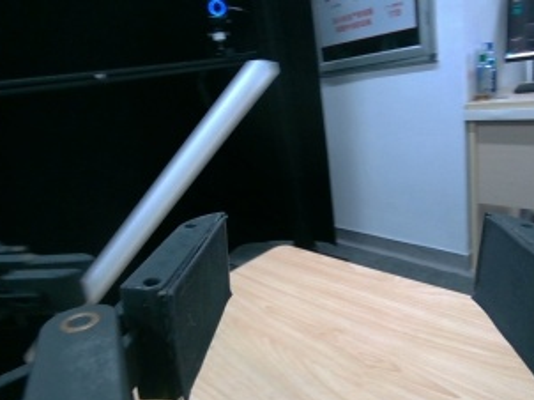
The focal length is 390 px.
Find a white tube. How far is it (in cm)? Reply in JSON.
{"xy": [253, 78], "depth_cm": 23.3}
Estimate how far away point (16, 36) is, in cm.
122.2
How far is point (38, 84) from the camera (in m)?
1.27
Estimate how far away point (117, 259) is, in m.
0.21
